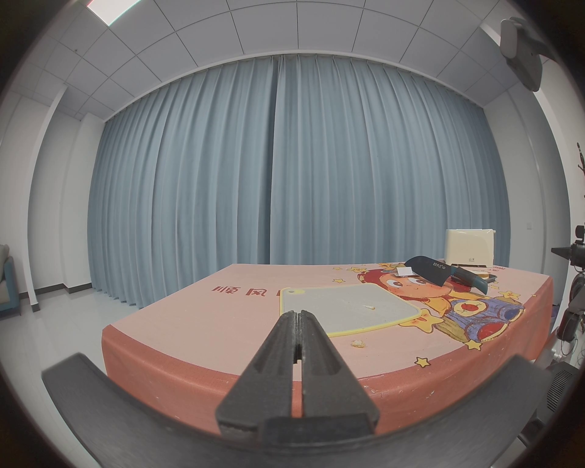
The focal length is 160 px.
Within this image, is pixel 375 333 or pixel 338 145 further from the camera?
pixel 338 145

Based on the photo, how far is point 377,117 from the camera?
1.112m

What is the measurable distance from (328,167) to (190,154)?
1263 millimetres

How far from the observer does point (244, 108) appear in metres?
1.171

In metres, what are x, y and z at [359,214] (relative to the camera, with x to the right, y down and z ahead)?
(0.519, -0.147, 1.142)

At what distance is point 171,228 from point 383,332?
1.650 m

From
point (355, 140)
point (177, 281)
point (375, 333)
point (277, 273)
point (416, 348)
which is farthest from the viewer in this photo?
point (177, 281)

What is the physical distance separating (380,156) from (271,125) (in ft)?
3.144

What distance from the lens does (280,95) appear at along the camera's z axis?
114.6cm

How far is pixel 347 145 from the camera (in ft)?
3.741

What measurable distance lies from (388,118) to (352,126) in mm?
384

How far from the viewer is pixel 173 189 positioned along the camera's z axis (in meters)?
1.245

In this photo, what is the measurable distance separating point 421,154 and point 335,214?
3.366 ft

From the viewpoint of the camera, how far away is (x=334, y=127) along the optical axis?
115.6 centimetres

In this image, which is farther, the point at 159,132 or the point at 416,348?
the point at 159,132

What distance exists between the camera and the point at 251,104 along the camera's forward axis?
1.190 metres

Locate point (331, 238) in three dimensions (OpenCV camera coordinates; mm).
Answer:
(302, 36, 1161)

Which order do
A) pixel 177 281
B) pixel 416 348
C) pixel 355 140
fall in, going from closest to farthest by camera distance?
pixel 416 348 → pixel 355 140 → pixel 177 281

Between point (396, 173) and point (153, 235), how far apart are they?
2.290 metres

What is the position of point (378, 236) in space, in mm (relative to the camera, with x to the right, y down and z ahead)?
(683, 26, 1140)

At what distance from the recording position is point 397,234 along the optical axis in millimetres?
1118

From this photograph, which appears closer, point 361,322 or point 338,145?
point 361,322

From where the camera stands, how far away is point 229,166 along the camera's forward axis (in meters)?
1.212
